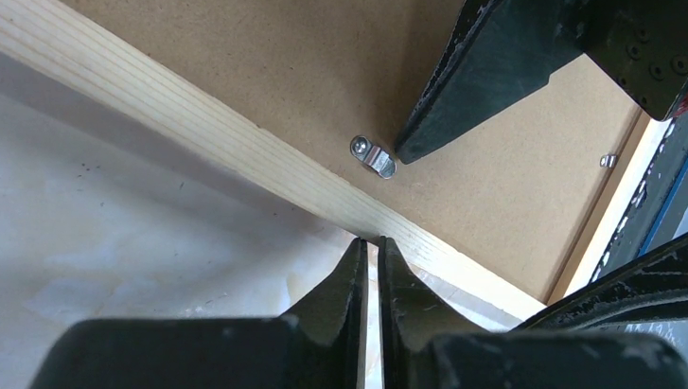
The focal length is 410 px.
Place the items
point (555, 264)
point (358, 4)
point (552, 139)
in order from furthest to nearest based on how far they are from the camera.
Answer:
point (555, 264), point (552, 139), point (358, 4)

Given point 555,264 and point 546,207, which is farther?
point 555,264

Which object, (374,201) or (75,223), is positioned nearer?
(75,223)

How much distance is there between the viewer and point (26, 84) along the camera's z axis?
0.101 m

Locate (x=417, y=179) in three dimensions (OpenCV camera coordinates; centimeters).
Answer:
(3.0, -0.6, 16.6)

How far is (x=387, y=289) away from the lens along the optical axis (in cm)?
9.8

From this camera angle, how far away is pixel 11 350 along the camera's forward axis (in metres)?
0.114

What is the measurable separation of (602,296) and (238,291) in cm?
11.2

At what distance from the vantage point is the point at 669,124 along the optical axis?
1.069ft

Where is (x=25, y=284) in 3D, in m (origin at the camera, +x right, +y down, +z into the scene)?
(-0.083, 0.023, 0.111)

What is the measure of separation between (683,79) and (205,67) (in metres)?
0.132

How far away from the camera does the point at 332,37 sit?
0.128 meters

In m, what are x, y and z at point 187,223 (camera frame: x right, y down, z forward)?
(-0.048, 0.009, 0.130)

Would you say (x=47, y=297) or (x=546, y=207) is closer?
(x=47, y=297)

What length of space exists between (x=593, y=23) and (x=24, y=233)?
17.8 cm

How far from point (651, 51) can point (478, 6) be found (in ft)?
0.176

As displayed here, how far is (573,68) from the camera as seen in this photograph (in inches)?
8.25

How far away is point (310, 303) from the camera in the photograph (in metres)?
0.089

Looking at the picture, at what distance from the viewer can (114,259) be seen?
121mm

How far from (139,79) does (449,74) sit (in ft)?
0.279

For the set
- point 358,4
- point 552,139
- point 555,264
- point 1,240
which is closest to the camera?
point 1,240

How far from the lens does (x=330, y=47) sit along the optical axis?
0.129 m
